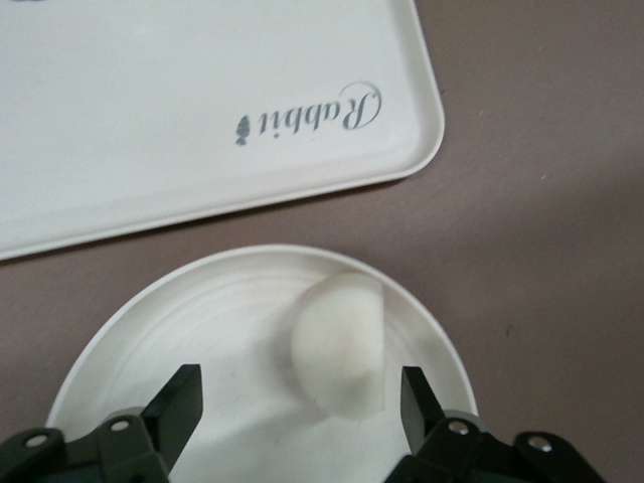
Considering only vertical motion in the image, which direction moves the gripper away from the plate @ (202, 333)?
(1) up
(2) down
(2)
Does a forward translation of 2 cm carry the gripper's fingertips past the point level with the plate @ (202, 333)?
(1) Yes
(2) No
(2)
if the plate @ (202, 333) stays where it is, does the gripper have to go left to line up with it?
(1) No
(2) Yes
(2)
The bun @ (342, 343) is the destination. Which way should the plate @ (202, 333) be pushed: left or right?
(1) right
(2) left
(1)
i'm wondering: would 3 cm forward leave the fingertips short of the bun @ (342, 343)?
(1) No
(2) Yes
(1)
